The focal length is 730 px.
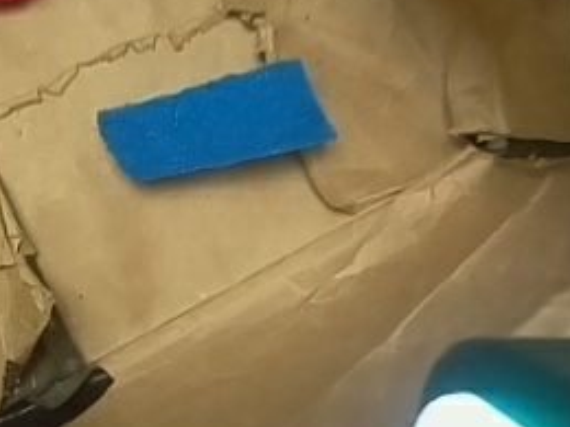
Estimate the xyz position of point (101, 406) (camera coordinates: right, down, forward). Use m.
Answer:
(-0.059, 0.064, 0.236)

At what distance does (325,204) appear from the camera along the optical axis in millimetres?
263

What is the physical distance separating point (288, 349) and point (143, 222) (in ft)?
0.21

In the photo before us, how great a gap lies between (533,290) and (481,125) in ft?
0.29

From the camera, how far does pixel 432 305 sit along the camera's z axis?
0.659 ft

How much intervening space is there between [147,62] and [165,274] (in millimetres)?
74

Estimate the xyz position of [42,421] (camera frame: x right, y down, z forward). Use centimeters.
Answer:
(-7.8, 6.9, 23.2)

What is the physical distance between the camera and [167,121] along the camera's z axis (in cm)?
22.6

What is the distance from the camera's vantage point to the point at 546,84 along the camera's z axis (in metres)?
0.22

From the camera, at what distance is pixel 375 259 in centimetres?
25.8

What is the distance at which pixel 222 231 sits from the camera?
0.26 m

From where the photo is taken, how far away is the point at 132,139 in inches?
8.88

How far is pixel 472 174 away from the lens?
0.838 ft

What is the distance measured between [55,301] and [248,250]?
2.71 inches

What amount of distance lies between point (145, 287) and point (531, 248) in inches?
4.79

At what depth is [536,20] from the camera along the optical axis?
0.681 ft

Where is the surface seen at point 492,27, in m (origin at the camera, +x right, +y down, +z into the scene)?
(0.068, -0.061, 0.248)

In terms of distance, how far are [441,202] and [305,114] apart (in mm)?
57
